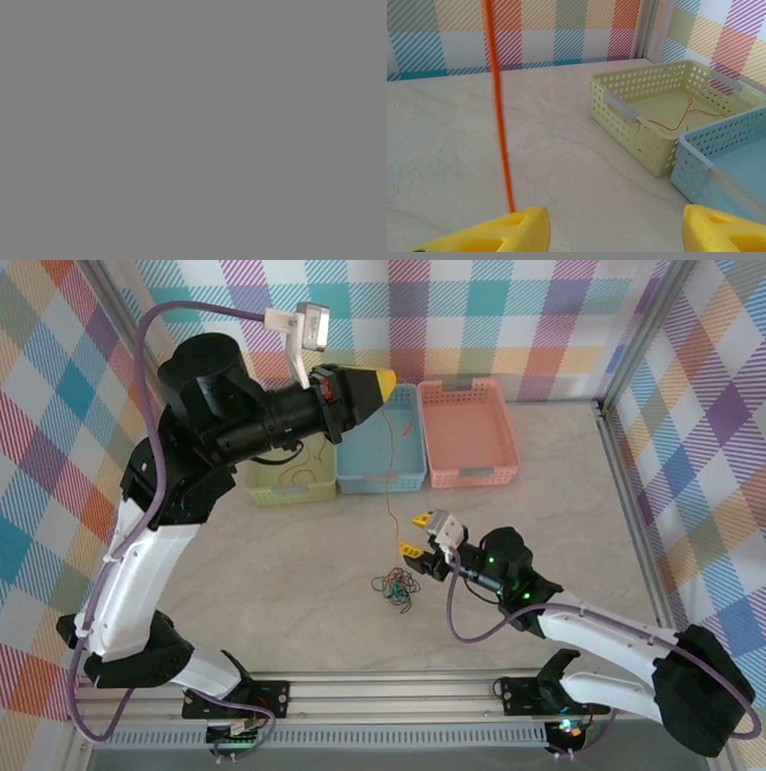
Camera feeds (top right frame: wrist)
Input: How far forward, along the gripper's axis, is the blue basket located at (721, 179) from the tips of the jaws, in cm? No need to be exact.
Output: 18
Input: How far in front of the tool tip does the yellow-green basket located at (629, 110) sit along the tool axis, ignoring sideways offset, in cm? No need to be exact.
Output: 31
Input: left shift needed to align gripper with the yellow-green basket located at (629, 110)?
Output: No
